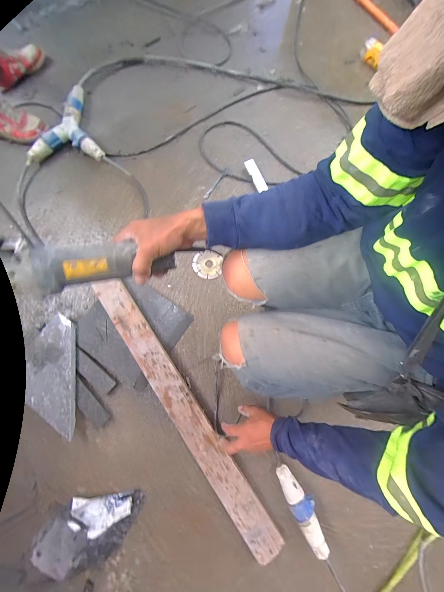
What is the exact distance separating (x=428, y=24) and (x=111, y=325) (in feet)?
2.520

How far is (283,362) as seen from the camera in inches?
15.52

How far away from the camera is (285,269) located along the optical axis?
0.369 meters

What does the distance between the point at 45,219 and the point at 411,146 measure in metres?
0.991

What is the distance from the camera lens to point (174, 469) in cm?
61.4

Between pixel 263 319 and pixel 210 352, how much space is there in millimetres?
308

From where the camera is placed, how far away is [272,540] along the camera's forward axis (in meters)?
0.563

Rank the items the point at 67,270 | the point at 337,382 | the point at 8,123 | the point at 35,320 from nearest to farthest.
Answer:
the point at 67,270, the point at 337,382, the point at 35,320, the point at 8,123

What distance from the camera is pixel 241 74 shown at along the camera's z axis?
3.163 feet

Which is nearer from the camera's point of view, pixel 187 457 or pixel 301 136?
pixel 187 457

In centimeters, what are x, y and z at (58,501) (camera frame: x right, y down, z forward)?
(-43.2, 54.5, 59.5)

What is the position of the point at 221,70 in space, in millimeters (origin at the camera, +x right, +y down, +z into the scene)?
(-1, -965, 963)

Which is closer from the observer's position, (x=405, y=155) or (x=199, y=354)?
(x=405, y=155)

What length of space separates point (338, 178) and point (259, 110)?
85.5 centimetres

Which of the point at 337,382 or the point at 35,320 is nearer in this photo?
the point at 337,382

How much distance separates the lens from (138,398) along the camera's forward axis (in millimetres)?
662

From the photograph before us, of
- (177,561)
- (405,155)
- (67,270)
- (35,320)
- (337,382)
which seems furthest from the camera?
(35,320)

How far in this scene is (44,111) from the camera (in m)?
0.896

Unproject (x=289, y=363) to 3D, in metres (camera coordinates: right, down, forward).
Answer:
(0.118, 0.118, 0.392)

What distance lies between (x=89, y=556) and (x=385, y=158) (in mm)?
989

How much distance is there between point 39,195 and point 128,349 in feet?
2.215

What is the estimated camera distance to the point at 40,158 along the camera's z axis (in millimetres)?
834

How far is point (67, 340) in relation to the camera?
2.159 ft
